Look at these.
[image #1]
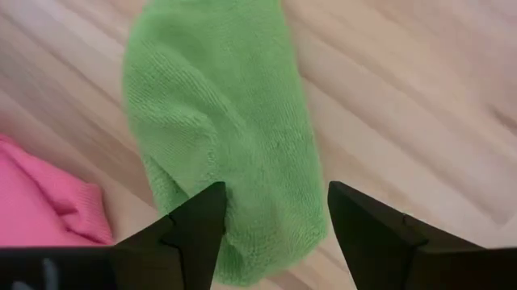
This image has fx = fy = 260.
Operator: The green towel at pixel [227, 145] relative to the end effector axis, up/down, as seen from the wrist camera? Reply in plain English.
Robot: In the gripper frame, the vertical correction needed to align with the green towel at pixel [227, 145] is 0.007 metres up.
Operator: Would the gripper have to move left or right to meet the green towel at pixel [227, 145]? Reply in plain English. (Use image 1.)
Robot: Compared with the jaws, the green towel at pixel [227, 145] is off to the left.
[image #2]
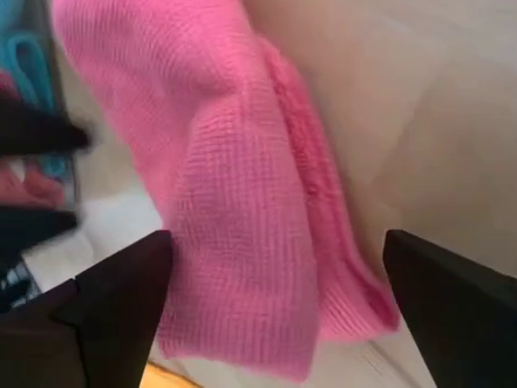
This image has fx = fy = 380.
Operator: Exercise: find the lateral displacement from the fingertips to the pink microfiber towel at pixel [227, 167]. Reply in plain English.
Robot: Relative to the jaws, the side-to-side position of the pink microfiber towel at pixel [227, 167] is 0.016 metres to the left.
